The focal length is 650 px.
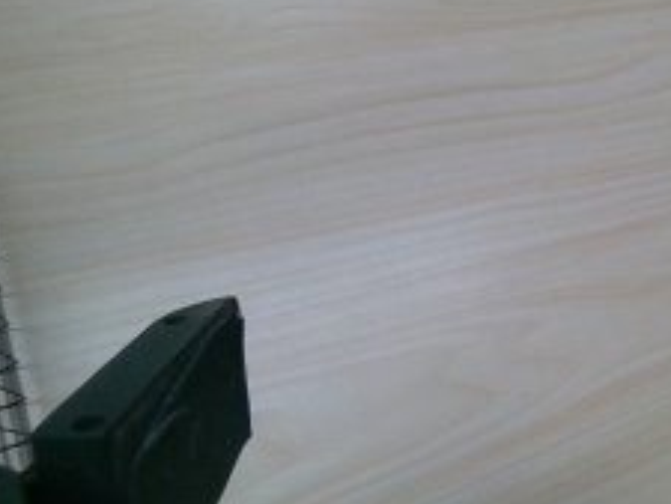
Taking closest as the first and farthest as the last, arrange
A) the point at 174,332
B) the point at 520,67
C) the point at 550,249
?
1. the point at 174,332
2. the point at 550,249
3. the point at 520,67

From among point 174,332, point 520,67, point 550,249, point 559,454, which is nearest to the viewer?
point 174,332

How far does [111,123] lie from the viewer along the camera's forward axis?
0.27m

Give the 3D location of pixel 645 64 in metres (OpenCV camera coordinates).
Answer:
(0.160, -0.097, 0.320)

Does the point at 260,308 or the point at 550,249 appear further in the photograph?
the point at 550,249

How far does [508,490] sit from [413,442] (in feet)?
0.14

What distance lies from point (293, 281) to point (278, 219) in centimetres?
2.7

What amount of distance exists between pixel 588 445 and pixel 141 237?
193mm

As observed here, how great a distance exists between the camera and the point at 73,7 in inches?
11.12

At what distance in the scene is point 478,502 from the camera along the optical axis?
0.774ft

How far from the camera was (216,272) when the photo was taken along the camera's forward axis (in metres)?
0.25

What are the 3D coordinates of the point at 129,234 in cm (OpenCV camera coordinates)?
(-7.5, -0.6, 25.4)

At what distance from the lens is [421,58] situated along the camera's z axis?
0.988 ft

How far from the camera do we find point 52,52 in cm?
27.4

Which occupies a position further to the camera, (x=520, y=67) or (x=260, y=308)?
(x=520, y=67)

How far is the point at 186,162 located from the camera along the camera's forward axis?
0.875 ft

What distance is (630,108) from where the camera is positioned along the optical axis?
0.31 meters

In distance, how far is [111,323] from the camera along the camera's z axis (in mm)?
242

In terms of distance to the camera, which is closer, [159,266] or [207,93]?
[159,266]

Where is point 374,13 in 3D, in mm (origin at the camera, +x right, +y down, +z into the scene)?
(19, -109, 305)

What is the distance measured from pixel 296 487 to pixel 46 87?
179mm

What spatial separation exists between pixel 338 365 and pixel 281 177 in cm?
8.0

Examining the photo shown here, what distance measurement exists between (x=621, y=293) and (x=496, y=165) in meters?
0.08
